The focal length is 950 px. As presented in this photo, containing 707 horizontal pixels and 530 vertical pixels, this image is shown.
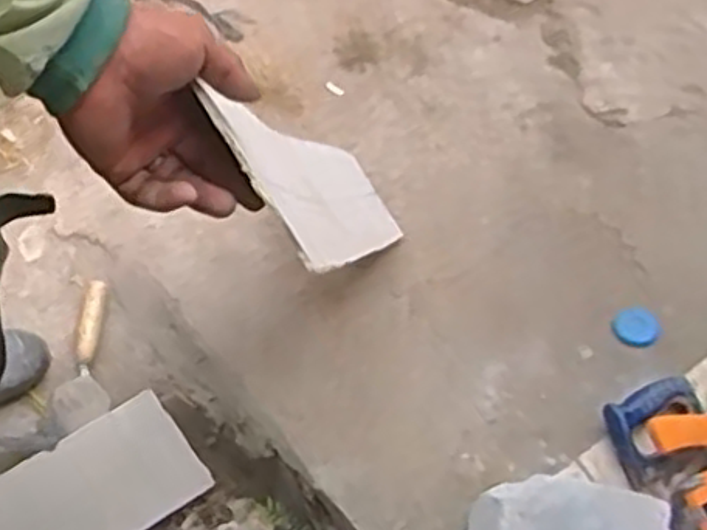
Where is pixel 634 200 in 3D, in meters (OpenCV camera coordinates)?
(0.378, -0.084, 1.449)

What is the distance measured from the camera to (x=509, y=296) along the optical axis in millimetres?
1360

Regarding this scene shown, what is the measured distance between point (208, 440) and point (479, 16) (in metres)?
0.83

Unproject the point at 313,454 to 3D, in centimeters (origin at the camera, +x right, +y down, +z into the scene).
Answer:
(-5.3, 24.3, 121.2)

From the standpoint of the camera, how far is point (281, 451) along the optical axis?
48.21 inches

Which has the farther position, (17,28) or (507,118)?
(507,118)

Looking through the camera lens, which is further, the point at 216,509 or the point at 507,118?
the point at 507,118

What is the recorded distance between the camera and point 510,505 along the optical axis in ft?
3.59

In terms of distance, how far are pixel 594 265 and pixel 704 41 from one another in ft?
1.64

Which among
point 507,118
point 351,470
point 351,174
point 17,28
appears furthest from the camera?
point 507,118

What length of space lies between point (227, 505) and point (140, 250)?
385mm

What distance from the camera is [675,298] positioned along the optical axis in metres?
1.37

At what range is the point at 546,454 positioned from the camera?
123.1 cm

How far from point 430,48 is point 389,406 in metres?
0.64

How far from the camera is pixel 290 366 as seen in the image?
1.28 metres

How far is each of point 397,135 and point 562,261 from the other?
0.31 m

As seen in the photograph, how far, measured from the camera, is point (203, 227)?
1.35 m

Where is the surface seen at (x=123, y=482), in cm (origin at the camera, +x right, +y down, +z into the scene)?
(-31.1, 29.5, 123.5)

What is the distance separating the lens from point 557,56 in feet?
5.26

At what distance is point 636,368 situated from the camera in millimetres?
1326

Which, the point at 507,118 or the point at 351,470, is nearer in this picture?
the point at 351,470

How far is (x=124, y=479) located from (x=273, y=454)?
20.5 cm

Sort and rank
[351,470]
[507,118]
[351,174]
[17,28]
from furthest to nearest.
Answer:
[507,118] → [351,174] → [351,470] → [17,28]
